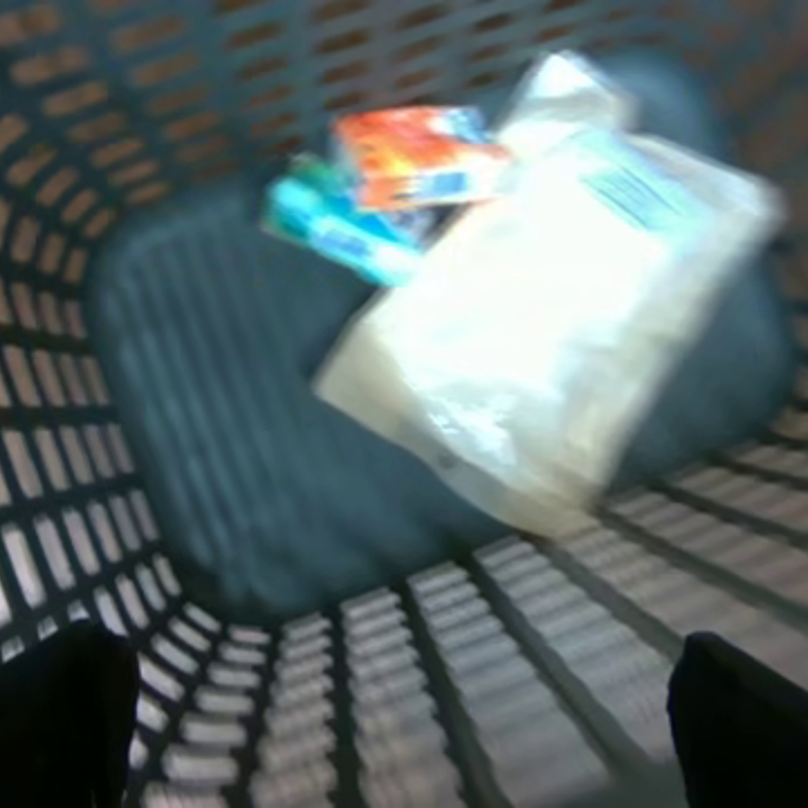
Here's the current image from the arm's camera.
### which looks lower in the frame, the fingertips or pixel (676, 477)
In the frame, the fingertips appear lower than pixel (676, 477).

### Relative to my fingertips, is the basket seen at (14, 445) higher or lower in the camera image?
The basket seen at (14, 445) is higher in the camera image.

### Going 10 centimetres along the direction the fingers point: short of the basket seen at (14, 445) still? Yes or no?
yes

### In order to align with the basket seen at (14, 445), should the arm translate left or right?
Left, no doubt.

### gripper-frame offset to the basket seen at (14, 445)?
You'd move 14.0 centimetres left, 5.8 centimetres down and 16.2 centimetres forward.

